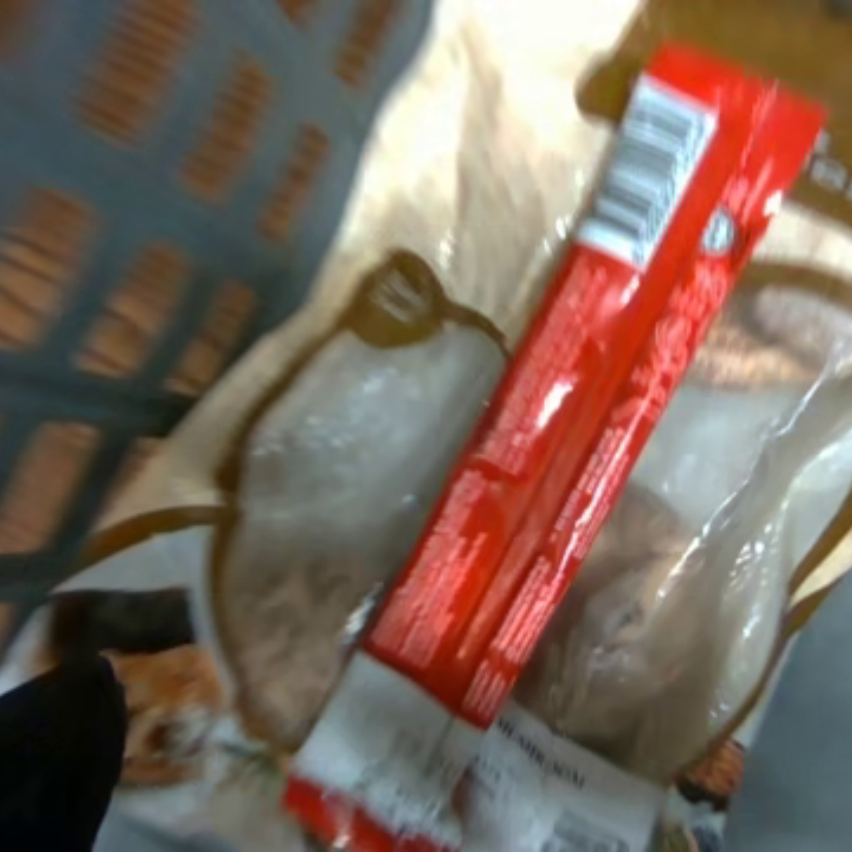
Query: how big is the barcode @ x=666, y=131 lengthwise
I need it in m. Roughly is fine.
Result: About 0.03 m.
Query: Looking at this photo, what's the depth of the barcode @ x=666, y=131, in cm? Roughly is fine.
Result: About 14 cm.
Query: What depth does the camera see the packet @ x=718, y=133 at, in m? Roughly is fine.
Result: About 0.14 m.
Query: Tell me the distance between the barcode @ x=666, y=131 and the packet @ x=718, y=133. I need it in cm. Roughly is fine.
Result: About 1 cm.
